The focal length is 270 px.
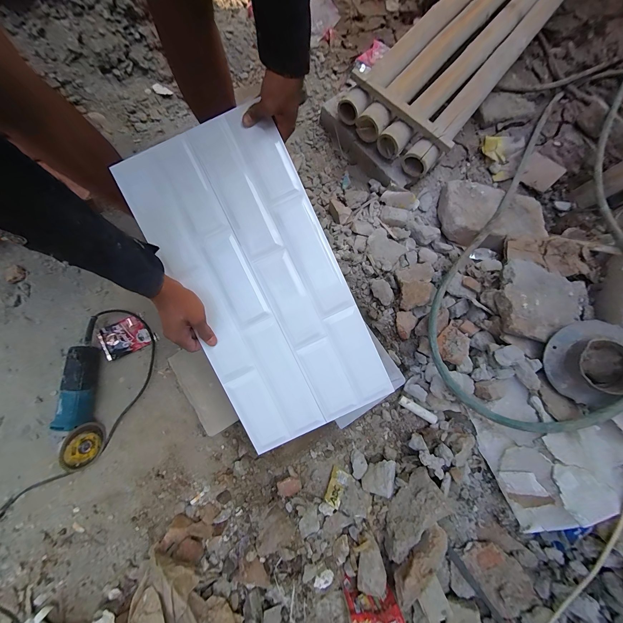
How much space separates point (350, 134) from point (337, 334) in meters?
0.69

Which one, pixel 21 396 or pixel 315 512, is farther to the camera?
pixel 21 396

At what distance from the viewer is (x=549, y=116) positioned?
97.4 centimetres

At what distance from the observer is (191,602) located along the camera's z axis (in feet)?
1.59

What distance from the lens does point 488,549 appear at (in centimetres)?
56.4

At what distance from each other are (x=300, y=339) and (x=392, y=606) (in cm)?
51.5

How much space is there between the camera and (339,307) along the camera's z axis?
0.52m

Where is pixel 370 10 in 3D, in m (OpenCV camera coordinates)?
(0.233, -1.195, 1.080)

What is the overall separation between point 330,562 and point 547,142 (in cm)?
137.2

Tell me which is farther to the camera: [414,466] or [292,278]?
[414,466]

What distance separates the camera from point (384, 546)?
573mm

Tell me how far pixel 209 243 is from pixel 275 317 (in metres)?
0.18

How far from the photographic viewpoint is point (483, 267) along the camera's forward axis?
710 millimetres

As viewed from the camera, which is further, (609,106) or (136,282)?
(609,106)

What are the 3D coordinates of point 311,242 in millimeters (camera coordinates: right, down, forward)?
(0, -127, 504)

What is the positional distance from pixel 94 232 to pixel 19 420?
23.98 inches

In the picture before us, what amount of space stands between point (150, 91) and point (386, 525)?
129.1 cm

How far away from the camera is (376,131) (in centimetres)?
77.4

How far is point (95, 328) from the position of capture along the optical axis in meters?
0.69

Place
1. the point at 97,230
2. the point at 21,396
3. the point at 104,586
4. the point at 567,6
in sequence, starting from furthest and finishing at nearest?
the point at 567,6
the point at 21,396
the point at 104,586
the point at 97,230

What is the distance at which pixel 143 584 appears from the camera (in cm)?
52.1

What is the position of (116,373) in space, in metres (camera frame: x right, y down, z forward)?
(-0.486, 0.153, 0.678)

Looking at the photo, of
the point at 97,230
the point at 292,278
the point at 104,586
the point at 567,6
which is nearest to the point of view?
the point at 97,230
